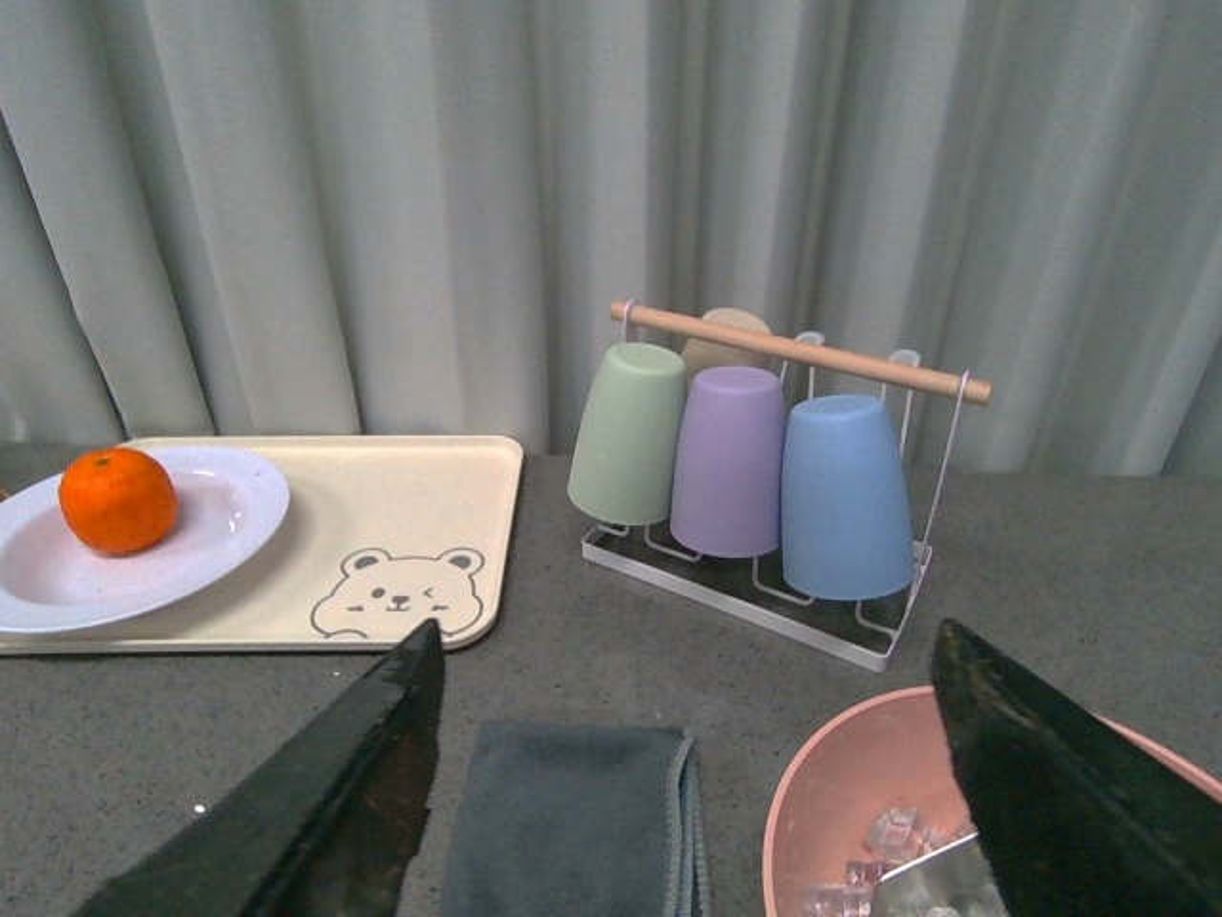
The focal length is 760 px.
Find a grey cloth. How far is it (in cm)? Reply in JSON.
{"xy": [579, 816], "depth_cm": 37.5}
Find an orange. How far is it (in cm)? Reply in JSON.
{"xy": [117, 491], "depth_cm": 54.1}
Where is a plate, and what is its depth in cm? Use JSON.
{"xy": [62, 587], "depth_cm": 54.0}
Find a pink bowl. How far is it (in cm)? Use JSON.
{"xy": [881, 755], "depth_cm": 33.6}
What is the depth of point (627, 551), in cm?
56.9
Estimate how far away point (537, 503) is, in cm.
63.6
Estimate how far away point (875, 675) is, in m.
0.47
